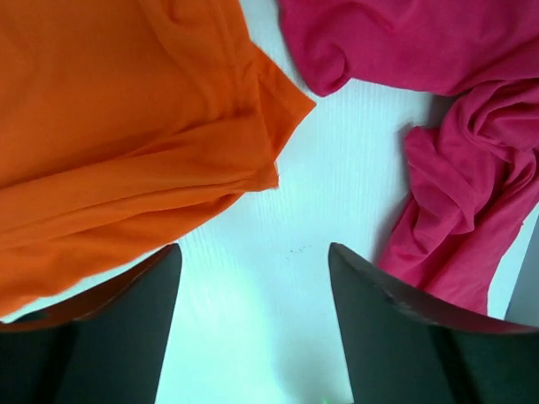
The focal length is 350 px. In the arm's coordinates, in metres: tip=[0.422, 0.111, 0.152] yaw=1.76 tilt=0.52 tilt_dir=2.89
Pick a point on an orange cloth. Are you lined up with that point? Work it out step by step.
Orange cloth: at (130, 111)
Spot straight below the gripper: (220, 176)
Offset right in the picture ≈ -0.056 m
Offset up in the picture ≈ 0.044 m
Picture right, in the arm's axes = (cos(yaw), sin(yaw)) = (cos(1.76), sin(1.76)) = (-0.188, 0.982)
Picture up, in the arm's axes = (-sin(yaw), cos(yaw)) = (-0.982, -0.188)
Move = offset right × picture right + offset up × picture up = -0.056 × (-0.188, 0.982) + 0.044 × (-0.982, -0.188) = (-0.033, -0.063) m
Goal = tip + move = (0.422, 0.111) + (-0.033, -0.063) = (0.389, 0.048) m
Distance to move = √((-0.033)² + (-0.063)²) = 0.071 m
Lined up (within 0.02 m)? 0.071 ≥ 0.02, so no
